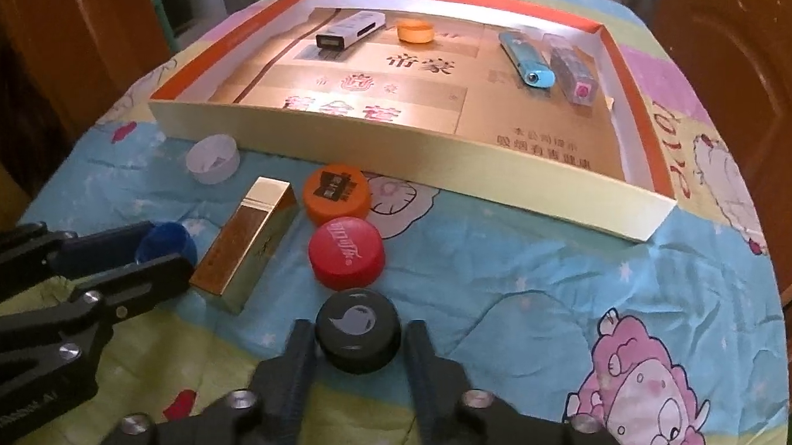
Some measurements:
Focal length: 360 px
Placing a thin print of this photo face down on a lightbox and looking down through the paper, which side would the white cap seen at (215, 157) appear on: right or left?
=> right
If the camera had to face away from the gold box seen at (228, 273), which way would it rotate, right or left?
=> right
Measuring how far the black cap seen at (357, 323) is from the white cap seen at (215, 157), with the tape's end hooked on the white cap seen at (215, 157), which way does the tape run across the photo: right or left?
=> right
